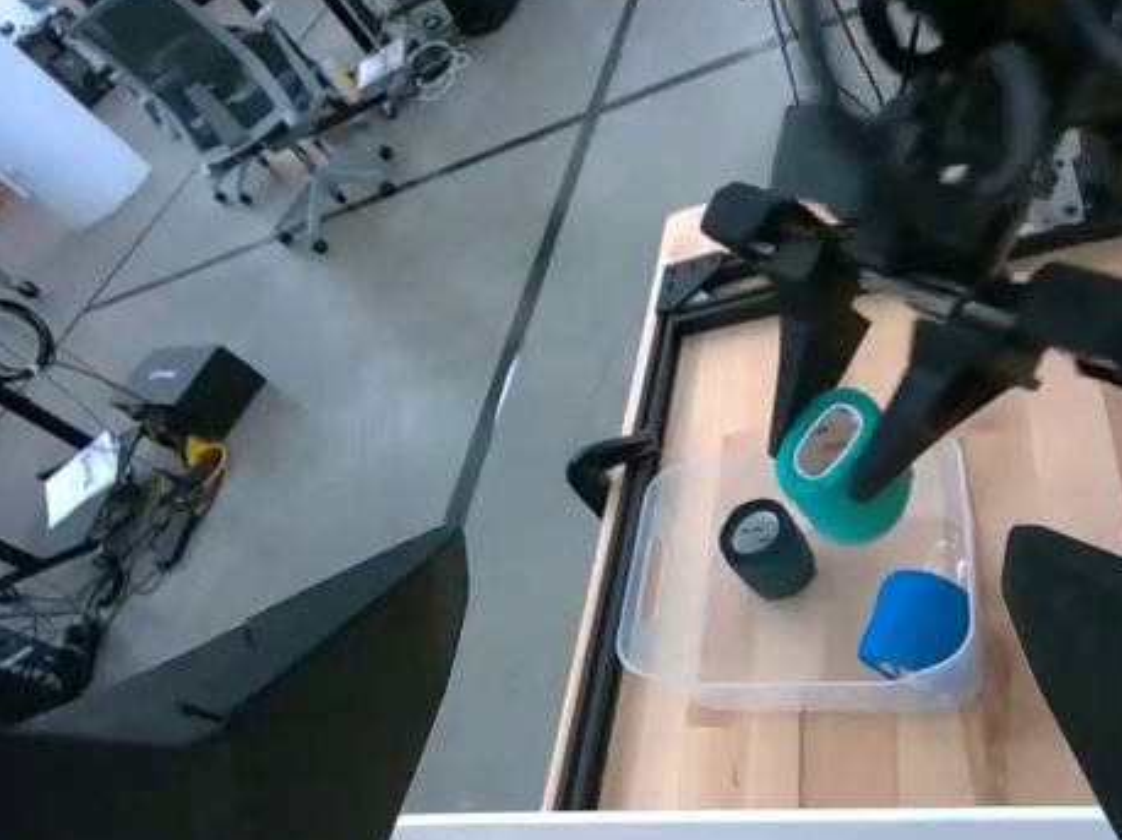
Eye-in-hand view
nearer to lens (the green roll at (834, 461) / the black roll at (765, 549)) - the green roll
the blue roll at (912, 628) grip opening - 5 centimetres
